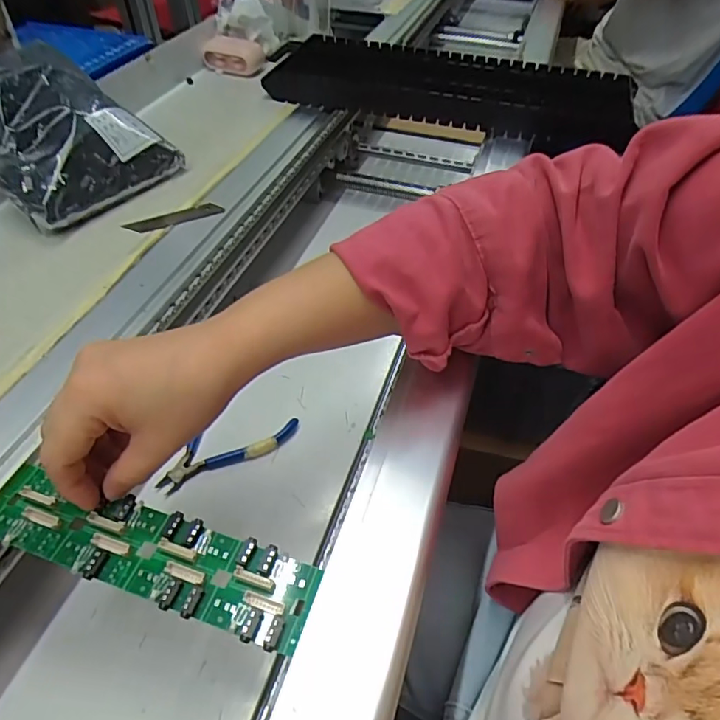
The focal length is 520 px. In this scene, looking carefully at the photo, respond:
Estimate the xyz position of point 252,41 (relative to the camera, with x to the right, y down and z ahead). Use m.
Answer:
(-0.134, -0.397, 0.644)

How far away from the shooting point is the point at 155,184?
47.2 cm

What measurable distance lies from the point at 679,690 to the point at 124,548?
246 mm

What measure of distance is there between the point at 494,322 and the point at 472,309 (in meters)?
0.021

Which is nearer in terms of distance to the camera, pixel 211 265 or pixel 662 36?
pixel 211 265

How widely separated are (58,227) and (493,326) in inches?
13.74

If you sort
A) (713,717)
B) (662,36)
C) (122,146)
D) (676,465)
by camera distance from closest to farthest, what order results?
(713,717), (676,465), (122,146), (662,36)

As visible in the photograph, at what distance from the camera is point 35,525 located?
0.272 metres

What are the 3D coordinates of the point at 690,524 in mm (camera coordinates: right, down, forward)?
(127, 63, 198)

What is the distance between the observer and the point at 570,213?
0.280 m

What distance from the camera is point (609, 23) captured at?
118.2 centimetres

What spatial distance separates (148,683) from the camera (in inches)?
12.41

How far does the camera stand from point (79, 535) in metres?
0.271

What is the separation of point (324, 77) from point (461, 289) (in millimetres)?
428

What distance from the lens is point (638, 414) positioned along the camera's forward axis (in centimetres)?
26.4

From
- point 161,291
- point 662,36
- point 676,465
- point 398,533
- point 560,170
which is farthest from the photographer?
point 662,36

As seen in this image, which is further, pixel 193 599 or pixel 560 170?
pixel 560 170

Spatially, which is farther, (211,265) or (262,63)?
(262,63)

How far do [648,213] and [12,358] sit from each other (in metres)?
0.385

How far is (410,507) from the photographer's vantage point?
327 millimetres

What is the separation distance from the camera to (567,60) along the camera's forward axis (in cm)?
149.0

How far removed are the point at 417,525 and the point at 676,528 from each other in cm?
15.5

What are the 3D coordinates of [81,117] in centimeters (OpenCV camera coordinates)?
(-23.2, -20.2, 43.0)
